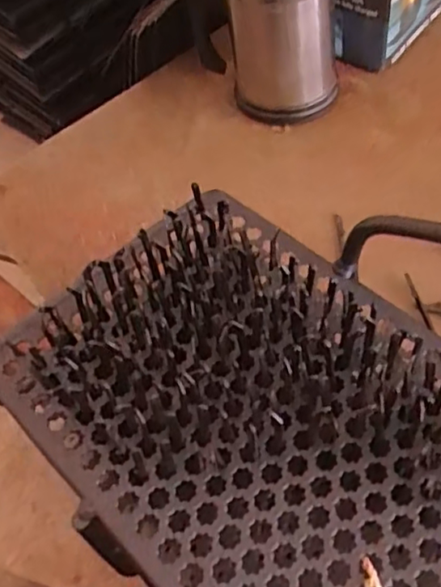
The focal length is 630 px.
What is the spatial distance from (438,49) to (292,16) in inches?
6.76

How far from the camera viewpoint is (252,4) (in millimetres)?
410

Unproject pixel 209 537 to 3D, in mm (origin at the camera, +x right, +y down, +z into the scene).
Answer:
(-3, 86, 231)

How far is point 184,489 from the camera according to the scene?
9.52 inches

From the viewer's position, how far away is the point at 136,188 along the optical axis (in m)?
1.42

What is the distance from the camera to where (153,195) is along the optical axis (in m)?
1.40

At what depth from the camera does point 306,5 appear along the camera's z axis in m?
0.40

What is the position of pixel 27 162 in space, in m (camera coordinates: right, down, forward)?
(-0.467, -0.320, 1.553)

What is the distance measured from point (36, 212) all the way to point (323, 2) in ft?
4.34

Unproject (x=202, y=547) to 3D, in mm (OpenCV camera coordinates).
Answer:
(-6, 89, 229)

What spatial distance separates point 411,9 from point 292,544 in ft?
1.40

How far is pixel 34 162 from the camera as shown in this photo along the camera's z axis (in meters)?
1.56

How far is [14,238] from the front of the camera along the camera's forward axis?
167.3 cm

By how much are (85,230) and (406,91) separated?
49.86 inches

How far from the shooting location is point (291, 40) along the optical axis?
435 mm

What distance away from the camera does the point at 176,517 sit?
0.775ft
